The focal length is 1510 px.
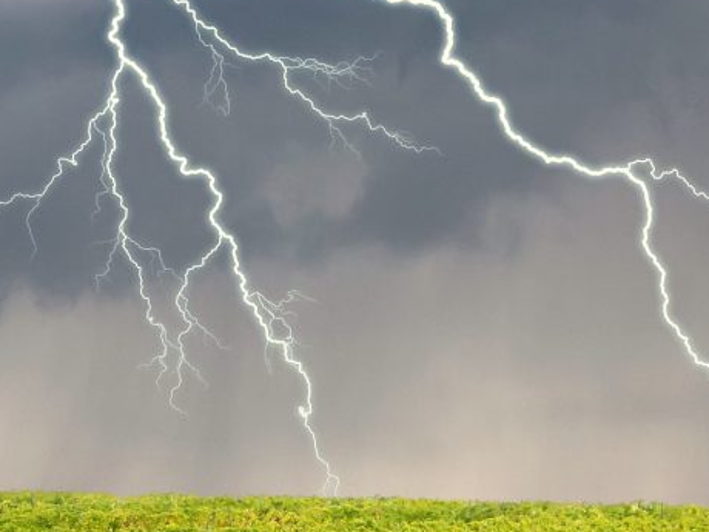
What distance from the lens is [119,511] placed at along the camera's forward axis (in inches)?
2746

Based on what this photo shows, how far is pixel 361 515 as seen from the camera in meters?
69.3

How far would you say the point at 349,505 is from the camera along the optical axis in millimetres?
73368

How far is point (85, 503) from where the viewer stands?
75450 millimetres

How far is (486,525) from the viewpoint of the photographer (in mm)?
63731

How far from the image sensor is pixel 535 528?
62.9 m
